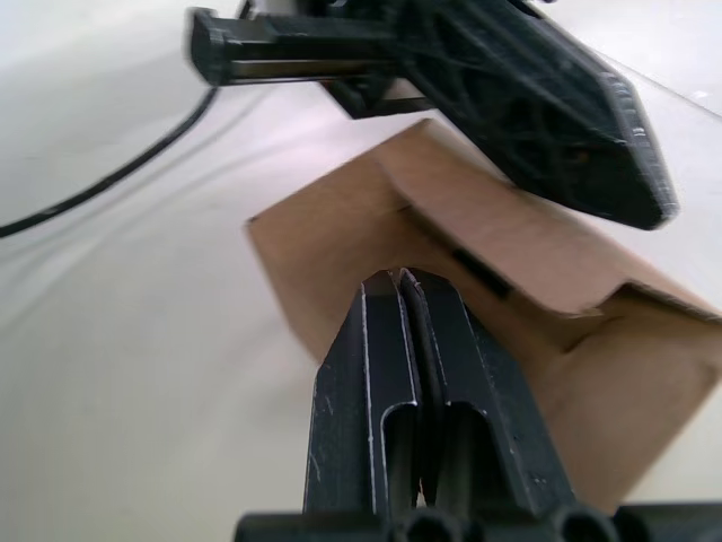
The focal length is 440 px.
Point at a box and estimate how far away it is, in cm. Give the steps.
Position in the image: (615, 347)
Endpoints: (302, 189), (671, 439)
Apparent span = √((671 - 302)² + (439 - 189)²) = 446 px
Real span ≈ 10.0 cm
Depth = focal length × real span / apparent span = 440 × 10.0 / 446 = 9.9 cm
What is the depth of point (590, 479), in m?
0.082
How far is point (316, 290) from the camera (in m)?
0.109
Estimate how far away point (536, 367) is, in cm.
9.2
